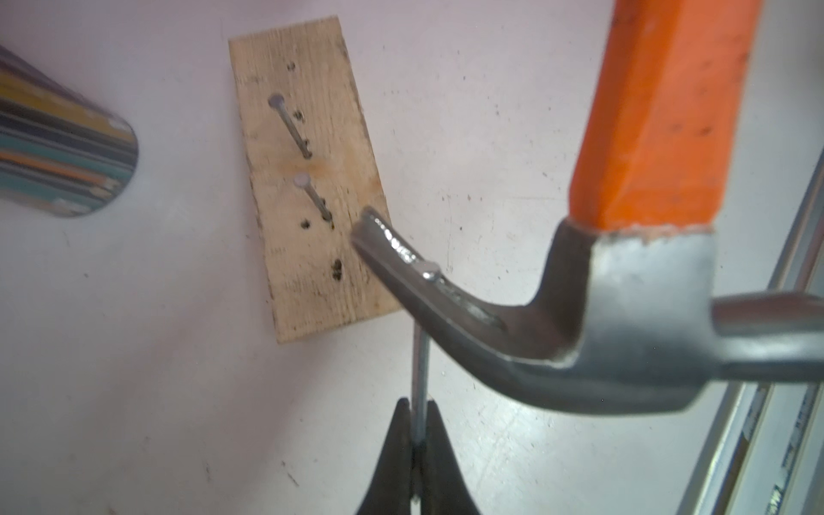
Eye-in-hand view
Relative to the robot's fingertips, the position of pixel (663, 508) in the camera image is lower.
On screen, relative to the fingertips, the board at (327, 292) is higher.
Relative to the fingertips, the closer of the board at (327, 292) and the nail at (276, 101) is the board.
